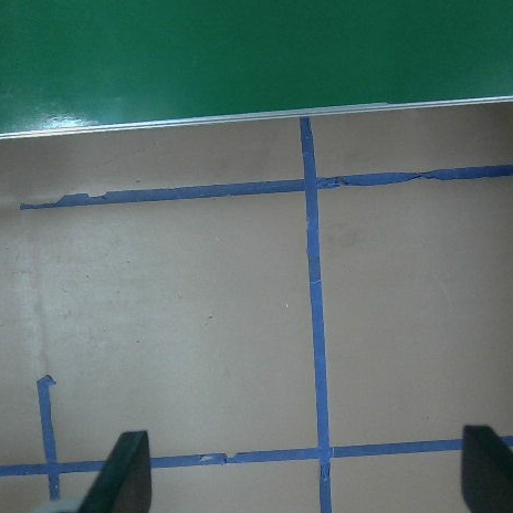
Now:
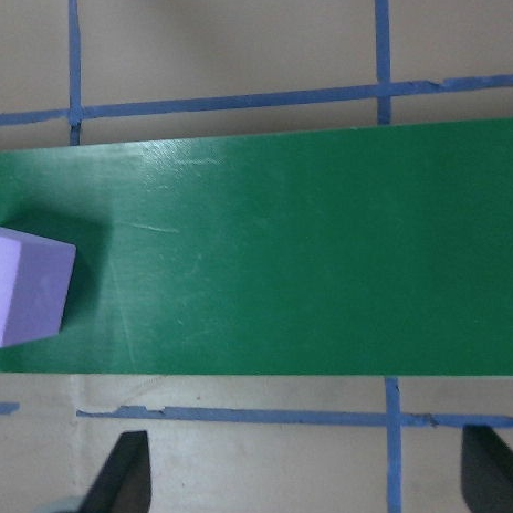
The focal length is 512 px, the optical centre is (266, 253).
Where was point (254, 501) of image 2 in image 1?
[194, 268]
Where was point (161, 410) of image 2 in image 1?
[103, 195]
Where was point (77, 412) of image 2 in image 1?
[21, 205]
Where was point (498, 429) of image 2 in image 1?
[395, 183]
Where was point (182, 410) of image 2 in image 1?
[123, 193]
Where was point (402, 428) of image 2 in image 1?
[319, 191]
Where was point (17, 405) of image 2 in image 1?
out of view
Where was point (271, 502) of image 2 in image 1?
[209, 267]
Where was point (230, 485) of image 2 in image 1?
[171, 257]
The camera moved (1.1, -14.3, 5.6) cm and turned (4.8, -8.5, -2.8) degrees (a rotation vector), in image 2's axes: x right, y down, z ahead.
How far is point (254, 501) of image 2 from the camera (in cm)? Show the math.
Same point in image 1: (194, 268)
Lens distortion: small
Without the rotation = (194, 268) rotated by (-4.8, 8.5, 2.8) degrees = (269, 309)
Disparity in y = 309 - 501 = -192 px
Pixels from centre = 309 - 253 = 56 px
Depth = (focal length * move down - pixels from centre * move ahead) / disparity = (512 * (-14.3) - 56 * 5.6) / (-192) = (-7321.6 - 313.6) / (-192) = -7635.2 / (-192) = 39.8 cm
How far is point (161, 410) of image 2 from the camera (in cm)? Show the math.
Same point in image 1: (103, 195)
Lens distortion: small
Without the rotation = (103, 195) rotated by (-4.8, 8.5, 2.8) degrees = (186, 234)
Disparity in y = 234 - 410 = -176 px
Pixels from centre = 234 - 253 = -19 px
Depth = (focal length * move down - pixels from centre * move ahead) / disparity = (512 * (-14.3) - (-19) * 5.6) / (-176) = (-7321.6 - (-106.4)) / (-176) = -7215.2 / (-176) = 41.0 cm
